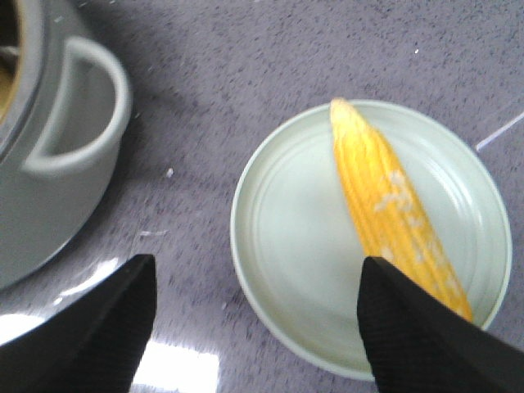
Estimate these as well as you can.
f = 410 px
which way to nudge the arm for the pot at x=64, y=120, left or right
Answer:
left
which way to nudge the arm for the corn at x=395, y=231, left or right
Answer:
right
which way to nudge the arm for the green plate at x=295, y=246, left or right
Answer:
right
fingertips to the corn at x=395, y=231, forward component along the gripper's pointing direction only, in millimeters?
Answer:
128
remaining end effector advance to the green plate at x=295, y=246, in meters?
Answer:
0.160
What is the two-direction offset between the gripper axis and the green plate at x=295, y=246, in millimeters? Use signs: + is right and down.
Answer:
26, 78
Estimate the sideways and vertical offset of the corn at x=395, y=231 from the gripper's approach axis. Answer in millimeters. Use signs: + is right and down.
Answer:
86, 49
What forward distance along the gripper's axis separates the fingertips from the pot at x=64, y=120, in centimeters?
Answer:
9.7
